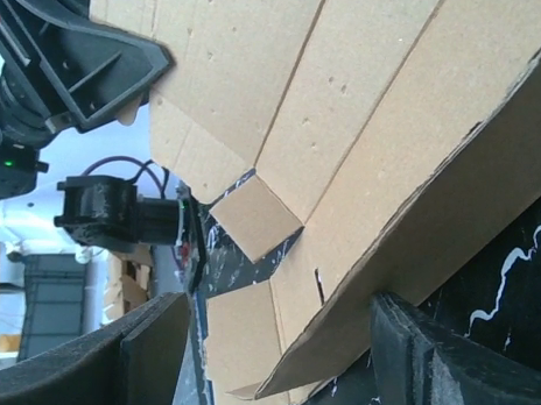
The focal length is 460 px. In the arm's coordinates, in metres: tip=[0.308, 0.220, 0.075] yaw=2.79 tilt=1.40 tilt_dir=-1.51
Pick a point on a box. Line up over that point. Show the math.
Box: at (399, 106)
Spot straight below the gripper: (340, 304)
Error right in the picture ≈ 0.000 m
Error up in the picture ≈ 0.084 m
Picture right, in the arm's axes = (cos(yaw), sin(yaw)) = (cos(2.79), sin(2.79)) = (-0.939, 0.344)
Picture up, in the arm's axes = (-sin(yaw), cos(yaw)) = (-0.344, -0.939)
Move = error right · picture right + error up · picture up = 0.000 · (-0.939, 0.344) + 0.084 · (-0.344, -0.939) = (-0.029, -0.079) m
New position = tip + move = (0.308, 0.220) + (-0.029, -0.079) = (0.279, 0.141) m
Length of the move = √((-0.029)² + (-0.079)²) = 0.084 m
Lined up before moving (within 0.02 m)? 0.084 ≥ 0.02, so no
